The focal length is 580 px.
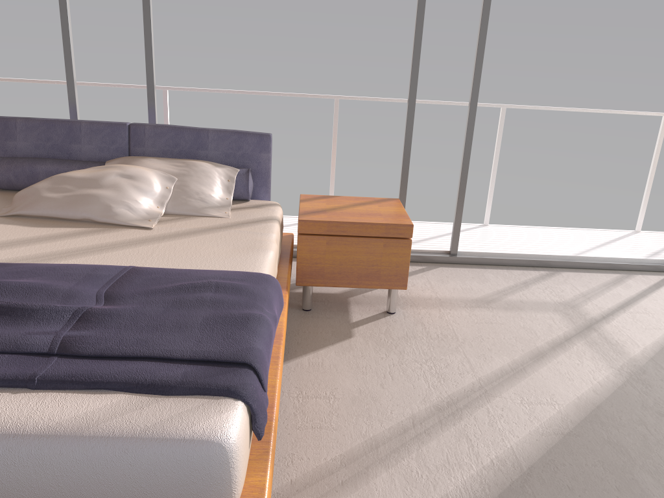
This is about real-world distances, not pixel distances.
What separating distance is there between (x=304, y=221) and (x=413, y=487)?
1515 mm

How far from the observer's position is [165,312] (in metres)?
1.89

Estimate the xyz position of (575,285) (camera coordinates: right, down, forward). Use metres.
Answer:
(1.66, 0.25, 3.93)

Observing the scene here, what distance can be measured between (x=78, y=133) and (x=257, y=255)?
1607 mm

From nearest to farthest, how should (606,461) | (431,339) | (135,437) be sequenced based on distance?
(135,437)
(606,461)
(431,339)

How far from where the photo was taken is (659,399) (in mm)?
2649

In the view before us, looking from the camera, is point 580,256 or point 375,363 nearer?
point 375,363

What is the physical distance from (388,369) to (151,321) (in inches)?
51.9

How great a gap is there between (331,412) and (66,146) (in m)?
2.24

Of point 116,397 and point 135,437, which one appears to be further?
point 116,397

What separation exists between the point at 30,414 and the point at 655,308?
3558 millimetres

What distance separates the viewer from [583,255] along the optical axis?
4.31 meters

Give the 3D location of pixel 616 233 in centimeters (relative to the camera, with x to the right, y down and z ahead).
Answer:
(243, -14, 491)

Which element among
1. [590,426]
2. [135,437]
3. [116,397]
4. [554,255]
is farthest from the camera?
[554,255]

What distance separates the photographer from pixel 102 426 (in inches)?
54.5

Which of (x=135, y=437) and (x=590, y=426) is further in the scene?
(x=590, y=426)

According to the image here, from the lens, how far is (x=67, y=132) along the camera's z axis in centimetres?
337

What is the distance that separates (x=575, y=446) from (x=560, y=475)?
21cm

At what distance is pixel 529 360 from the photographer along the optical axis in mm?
2924

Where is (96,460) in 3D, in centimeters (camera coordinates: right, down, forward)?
(-56, 50, 135)

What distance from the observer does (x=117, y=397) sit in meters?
1.49

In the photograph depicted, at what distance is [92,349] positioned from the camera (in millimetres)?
1649

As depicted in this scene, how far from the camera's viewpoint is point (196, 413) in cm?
145
